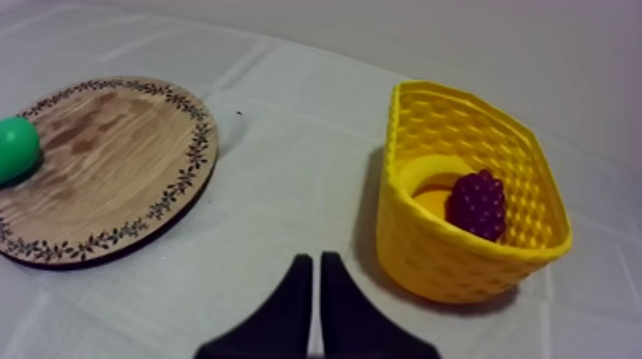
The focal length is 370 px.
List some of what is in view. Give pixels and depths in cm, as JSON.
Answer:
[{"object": "yellow basket", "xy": [420, 243], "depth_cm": 26.5}]

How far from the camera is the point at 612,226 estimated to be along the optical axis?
0.462 meters

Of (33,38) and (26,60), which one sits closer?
(26,60)

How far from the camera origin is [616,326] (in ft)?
1.065

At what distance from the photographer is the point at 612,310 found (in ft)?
1.119

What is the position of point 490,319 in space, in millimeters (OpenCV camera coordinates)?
(151, 132, 313)

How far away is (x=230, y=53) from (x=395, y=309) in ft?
1.539

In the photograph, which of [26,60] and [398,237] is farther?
[26,60]

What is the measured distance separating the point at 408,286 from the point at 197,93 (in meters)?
0.365

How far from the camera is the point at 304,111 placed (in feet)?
1.601

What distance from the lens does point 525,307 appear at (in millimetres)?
328

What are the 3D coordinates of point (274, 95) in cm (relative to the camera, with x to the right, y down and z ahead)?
(-7.9, -11.9, 50.3)

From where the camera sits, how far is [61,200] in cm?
30.0

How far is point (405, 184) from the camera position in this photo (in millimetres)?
386

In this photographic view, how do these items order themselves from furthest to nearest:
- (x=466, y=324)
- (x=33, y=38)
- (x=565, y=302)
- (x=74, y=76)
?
(x=33, y=38) → (x=74, y=76) → (x=565, y=302) → (x=466, y=324)

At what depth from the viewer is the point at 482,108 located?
0.393m

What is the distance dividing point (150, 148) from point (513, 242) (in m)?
0.403

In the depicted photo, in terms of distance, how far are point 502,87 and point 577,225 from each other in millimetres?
288
